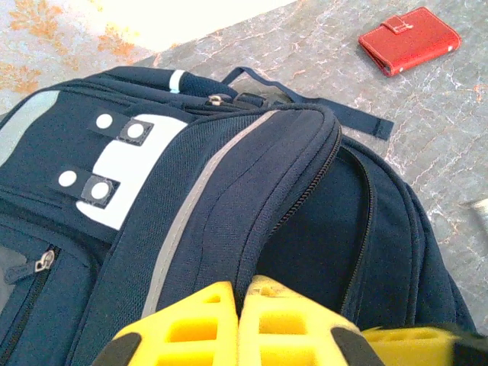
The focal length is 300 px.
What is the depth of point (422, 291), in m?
0.23
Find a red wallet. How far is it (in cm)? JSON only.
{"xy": [409, 40], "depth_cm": 38.5}
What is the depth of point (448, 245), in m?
0.29
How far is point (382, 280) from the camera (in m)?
0.21
